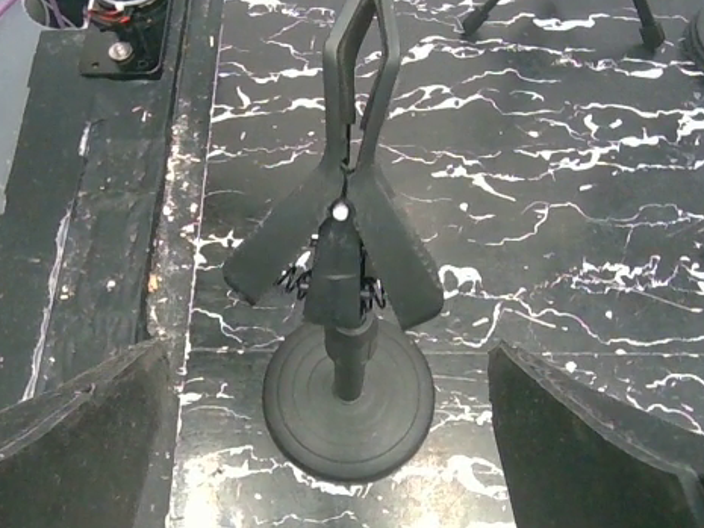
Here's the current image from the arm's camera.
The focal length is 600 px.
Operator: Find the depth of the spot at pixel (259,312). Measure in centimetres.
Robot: Close to 40.8 cm.
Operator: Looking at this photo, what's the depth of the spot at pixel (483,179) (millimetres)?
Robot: 458 mm from the camera.
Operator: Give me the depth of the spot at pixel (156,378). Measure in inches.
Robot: It's roughly 5.6 in from the lens.
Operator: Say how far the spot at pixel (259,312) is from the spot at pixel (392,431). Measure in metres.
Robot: About 0.122 m.
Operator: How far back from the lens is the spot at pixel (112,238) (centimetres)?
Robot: About 43.5 cm.
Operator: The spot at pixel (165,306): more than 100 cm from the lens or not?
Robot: No
